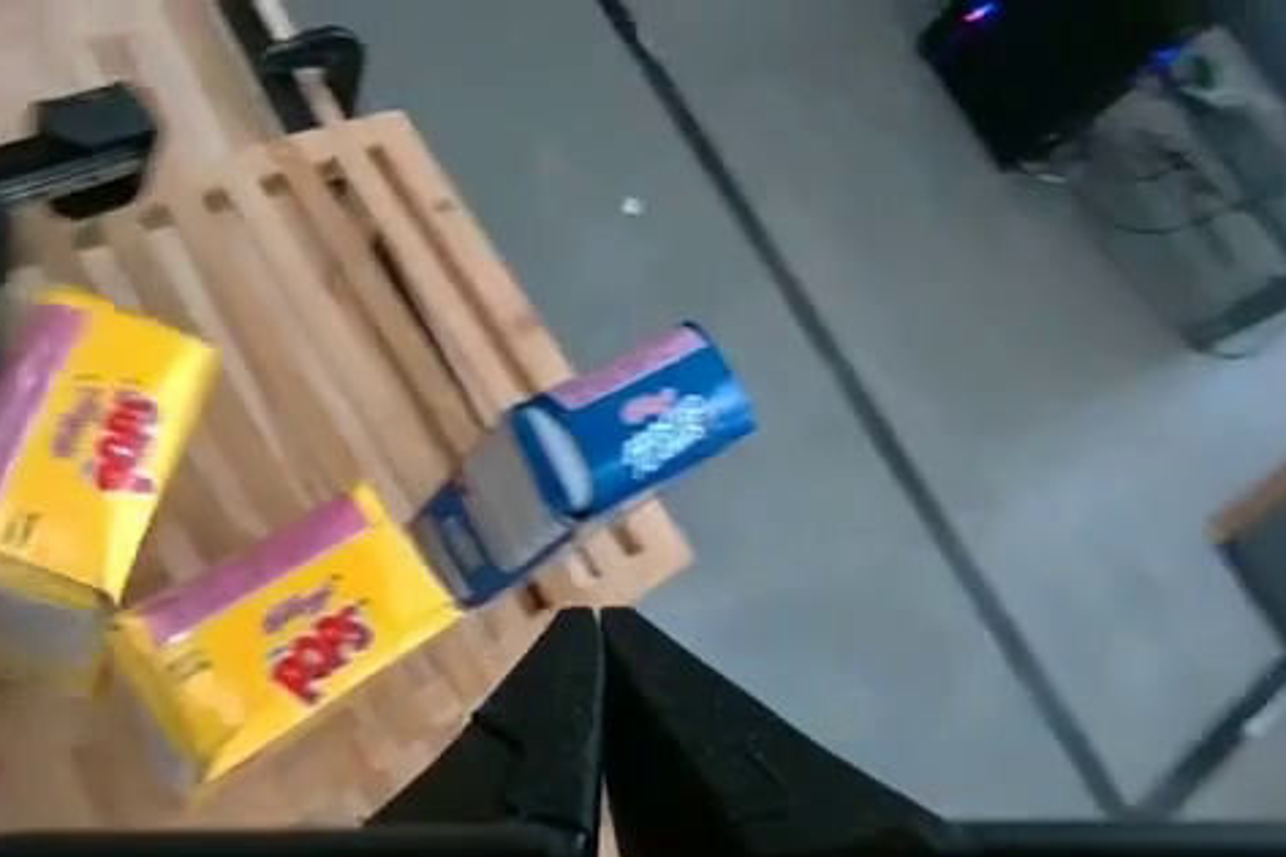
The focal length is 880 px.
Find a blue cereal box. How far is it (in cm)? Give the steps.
Position in the image: (618, 431)
Endpoints: (535, 397), (611, 513)
Size in pixels = sqrt((611 - 535)**2 + (513 - 397)**2) = 139 px
Physical size ~ 3.8 cm
Depth = focal length * physical size / size in pixels = 880 * 3.8 / 139 = 24.1 cm
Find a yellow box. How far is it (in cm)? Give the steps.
Position in the image: (248, 648)
Endpoints: (140, 713), (411, 547)
Size in pixels = sqrt((411 - 140)**2 + (713 - 547)**2) = 318 px
Physical size ~ 6.8 cm
Depth = focal length * physical size / size in pixels = 880 * 6.8 / 318 = 18.8 cm
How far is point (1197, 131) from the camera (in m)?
2.44
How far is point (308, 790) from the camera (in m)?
0.30
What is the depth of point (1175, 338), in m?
2.44
